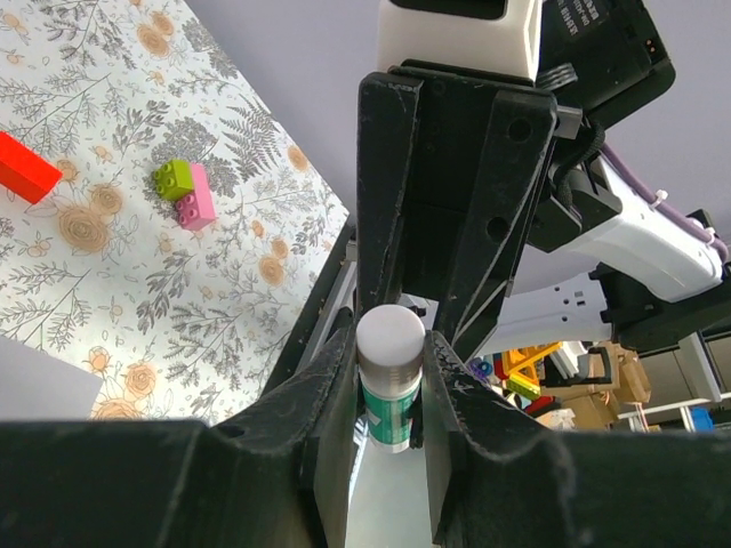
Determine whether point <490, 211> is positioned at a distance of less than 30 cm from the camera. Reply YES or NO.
YES
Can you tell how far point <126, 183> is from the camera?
It's roughly 49.7 cm from the lens.
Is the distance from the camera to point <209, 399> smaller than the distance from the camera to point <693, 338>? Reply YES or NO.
YES
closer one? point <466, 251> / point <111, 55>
Closer: point <466, 251>
